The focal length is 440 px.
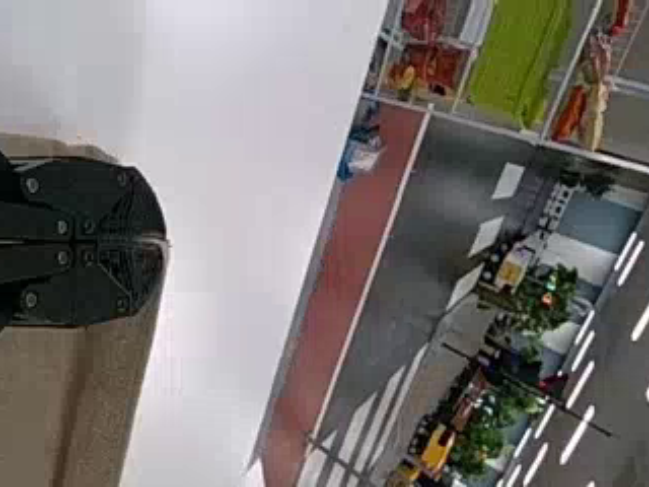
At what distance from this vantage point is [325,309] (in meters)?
2.93

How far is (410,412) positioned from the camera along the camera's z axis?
7.67 metres

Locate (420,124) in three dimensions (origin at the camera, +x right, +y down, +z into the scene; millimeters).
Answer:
(660, -817, 3032)

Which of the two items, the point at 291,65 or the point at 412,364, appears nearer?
the point at 291,65

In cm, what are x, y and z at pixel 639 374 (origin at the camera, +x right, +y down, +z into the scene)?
(435.7, 181.1, 613.9)

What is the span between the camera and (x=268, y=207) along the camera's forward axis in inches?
19.65

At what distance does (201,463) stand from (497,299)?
866.1cm

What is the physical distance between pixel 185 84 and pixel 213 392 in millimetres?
392

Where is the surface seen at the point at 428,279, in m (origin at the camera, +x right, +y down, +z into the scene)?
(1.193, 0.407, 5.075)

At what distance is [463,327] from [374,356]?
15.900ft

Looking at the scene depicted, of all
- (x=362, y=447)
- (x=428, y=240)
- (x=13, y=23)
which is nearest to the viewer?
(x=13, y=23)

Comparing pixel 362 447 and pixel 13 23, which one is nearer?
pixel 13 23

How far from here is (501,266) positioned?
27.748ft

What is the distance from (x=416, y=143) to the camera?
3098 mm

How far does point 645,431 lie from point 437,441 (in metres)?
4.41

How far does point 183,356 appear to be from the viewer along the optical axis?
48.2 cm

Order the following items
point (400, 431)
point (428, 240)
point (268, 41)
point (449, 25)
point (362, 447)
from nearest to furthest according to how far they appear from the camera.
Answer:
point (268, 41), point (449, 25), point (428, 240), point (362, 447), point (400, 431)

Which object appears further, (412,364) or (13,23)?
(412,364)

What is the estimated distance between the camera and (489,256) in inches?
332.56

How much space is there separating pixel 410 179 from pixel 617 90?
1772mm

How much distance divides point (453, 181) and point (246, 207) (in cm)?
410.9

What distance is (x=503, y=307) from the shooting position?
8.49 m

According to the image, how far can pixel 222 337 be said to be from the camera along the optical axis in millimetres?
529
